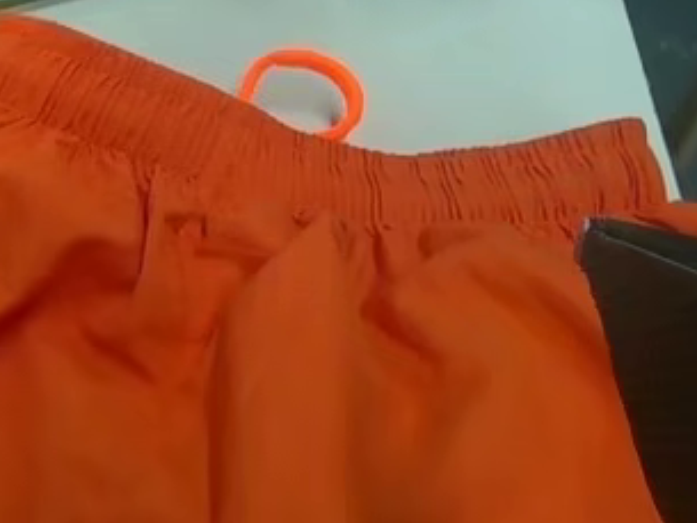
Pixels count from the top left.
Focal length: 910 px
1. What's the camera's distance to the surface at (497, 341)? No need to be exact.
Looks like 21 cm.
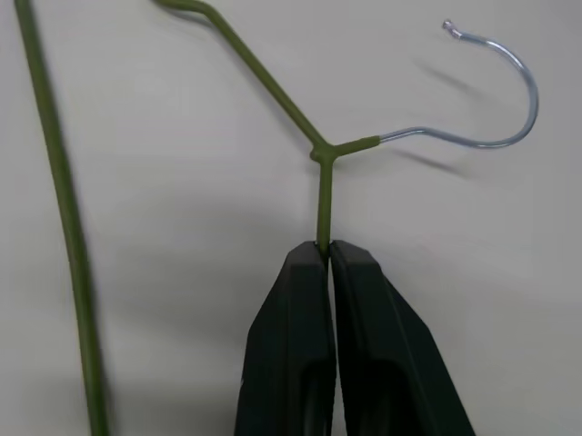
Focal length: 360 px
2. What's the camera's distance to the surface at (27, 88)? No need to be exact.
Looks like 11 cm.
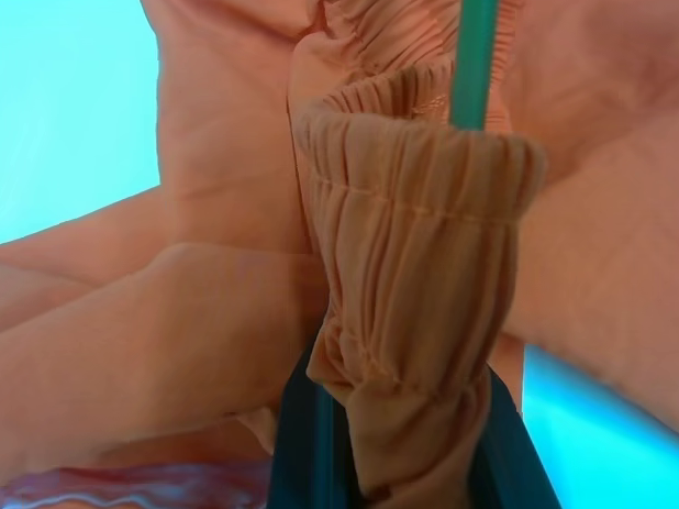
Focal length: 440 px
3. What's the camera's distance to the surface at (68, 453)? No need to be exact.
Looks like 8 cm.
